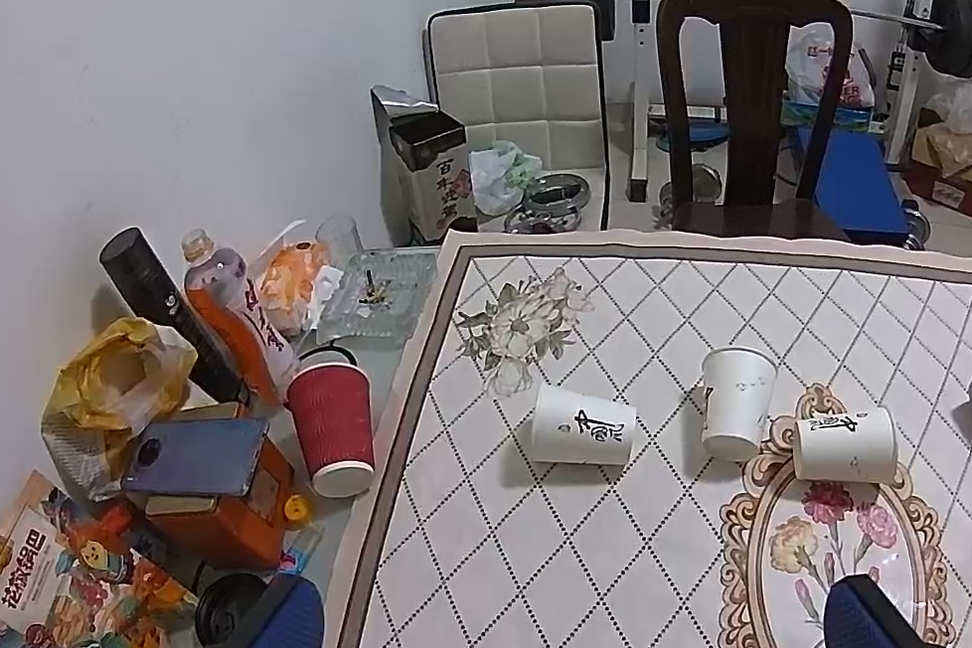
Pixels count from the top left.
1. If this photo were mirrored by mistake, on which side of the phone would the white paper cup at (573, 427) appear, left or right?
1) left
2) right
1
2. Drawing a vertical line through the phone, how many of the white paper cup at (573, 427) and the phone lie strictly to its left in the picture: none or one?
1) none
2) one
1
